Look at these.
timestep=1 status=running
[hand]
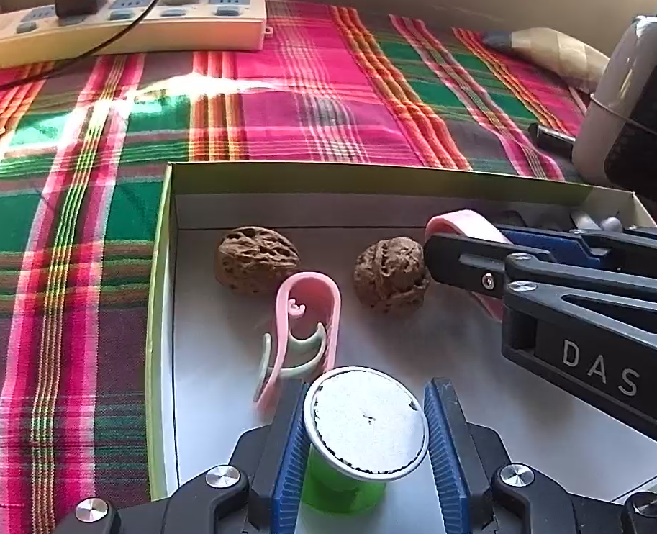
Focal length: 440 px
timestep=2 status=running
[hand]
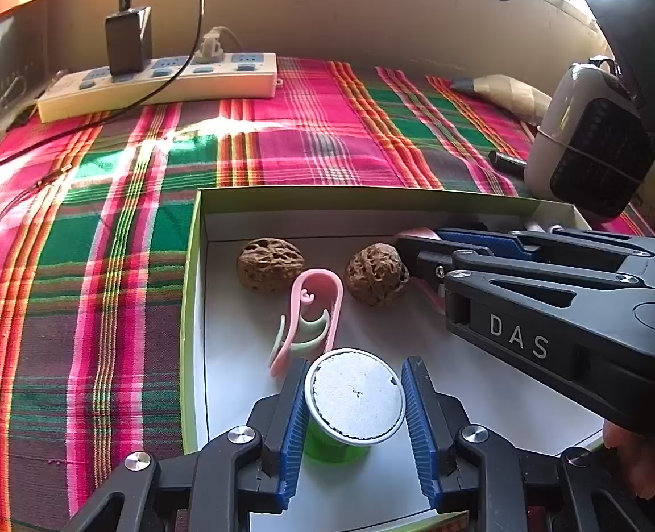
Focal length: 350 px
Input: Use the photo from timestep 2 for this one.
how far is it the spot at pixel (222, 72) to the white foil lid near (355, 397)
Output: 0.298 m
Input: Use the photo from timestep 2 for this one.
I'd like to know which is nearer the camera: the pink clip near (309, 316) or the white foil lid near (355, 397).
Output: The white foil lid
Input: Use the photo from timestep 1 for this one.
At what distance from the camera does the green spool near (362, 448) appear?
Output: 0.100 m
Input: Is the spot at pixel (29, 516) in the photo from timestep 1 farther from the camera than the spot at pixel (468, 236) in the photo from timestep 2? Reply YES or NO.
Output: NO
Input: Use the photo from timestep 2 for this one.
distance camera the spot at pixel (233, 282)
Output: 0.162 m
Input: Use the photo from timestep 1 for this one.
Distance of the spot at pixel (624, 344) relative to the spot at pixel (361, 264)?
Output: 0.101 m
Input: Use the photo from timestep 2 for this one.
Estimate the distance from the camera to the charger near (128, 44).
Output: 0.242 m
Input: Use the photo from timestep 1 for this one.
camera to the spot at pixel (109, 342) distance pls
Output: 0.142 m
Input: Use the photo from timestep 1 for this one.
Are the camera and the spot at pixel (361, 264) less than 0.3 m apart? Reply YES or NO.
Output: YES
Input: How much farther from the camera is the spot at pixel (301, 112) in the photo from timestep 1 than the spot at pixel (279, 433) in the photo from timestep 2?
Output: 0.172 m
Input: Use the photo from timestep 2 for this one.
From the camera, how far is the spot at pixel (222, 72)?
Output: 0.276 m
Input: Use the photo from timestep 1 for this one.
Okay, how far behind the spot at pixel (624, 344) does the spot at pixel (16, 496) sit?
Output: 0.034 m
